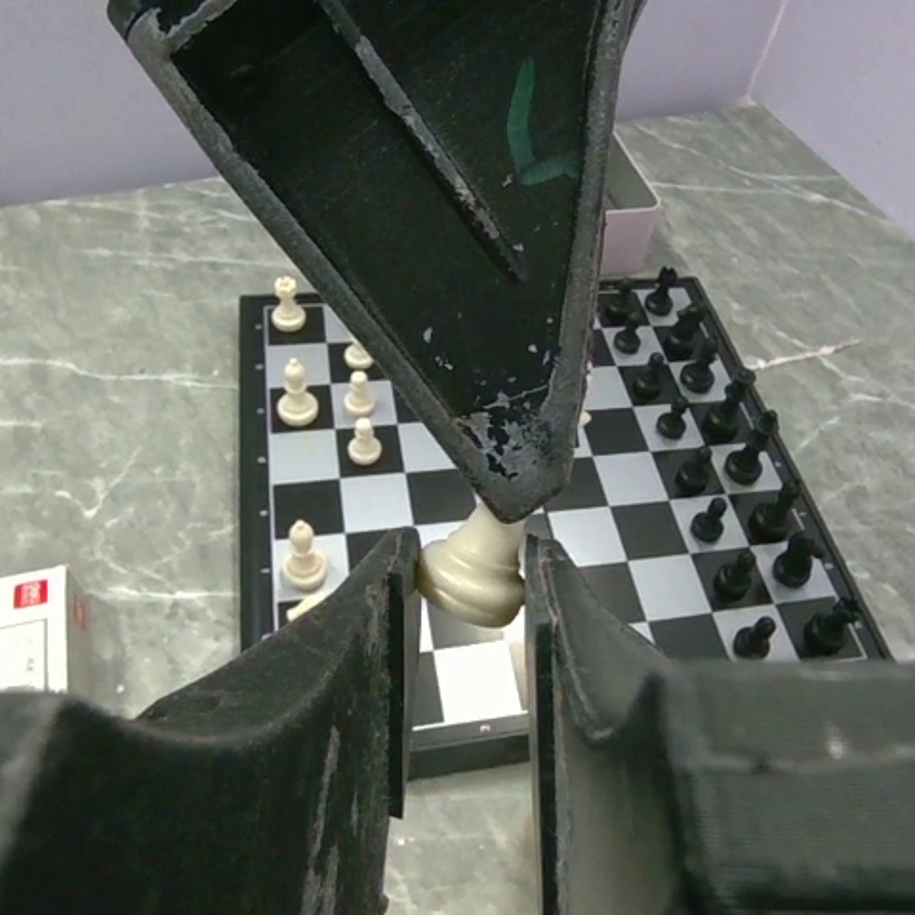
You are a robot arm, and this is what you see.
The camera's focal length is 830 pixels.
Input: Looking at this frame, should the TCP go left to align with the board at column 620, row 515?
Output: no
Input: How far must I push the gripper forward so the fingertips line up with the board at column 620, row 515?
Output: 0.155 m
